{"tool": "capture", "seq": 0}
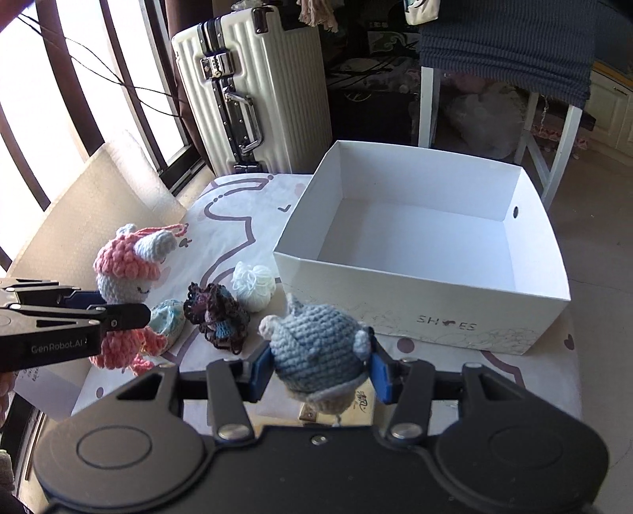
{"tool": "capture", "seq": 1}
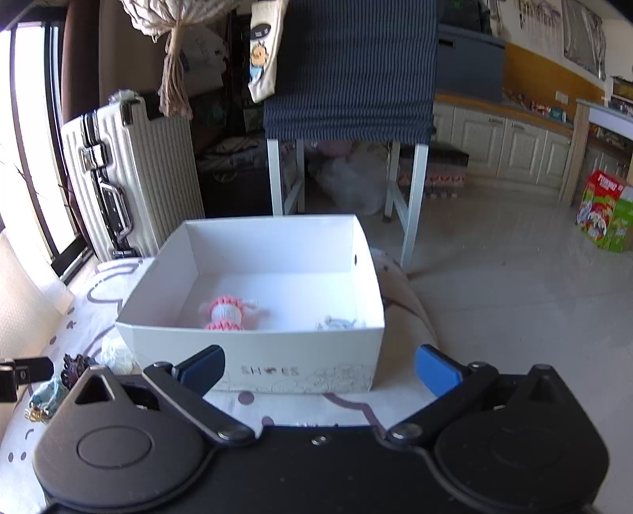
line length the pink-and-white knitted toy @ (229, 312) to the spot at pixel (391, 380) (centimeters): 24
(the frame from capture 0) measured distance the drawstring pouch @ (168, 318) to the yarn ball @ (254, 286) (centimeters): 14
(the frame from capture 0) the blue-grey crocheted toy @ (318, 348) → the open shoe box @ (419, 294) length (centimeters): 18
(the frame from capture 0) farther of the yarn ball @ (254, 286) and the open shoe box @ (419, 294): yarn ball
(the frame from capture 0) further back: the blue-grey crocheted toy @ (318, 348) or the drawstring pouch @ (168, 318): drawstring pouch
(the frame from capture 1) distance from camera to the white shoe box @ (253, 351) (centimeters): 29
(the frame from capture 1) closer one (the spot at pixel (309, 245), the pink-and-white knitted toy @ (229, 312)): pink-and-white knitted toy @ (229, 312)
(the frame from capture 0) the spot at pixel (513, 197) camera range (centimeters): 40
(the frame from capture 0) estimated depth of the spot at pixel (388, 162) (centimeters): 44
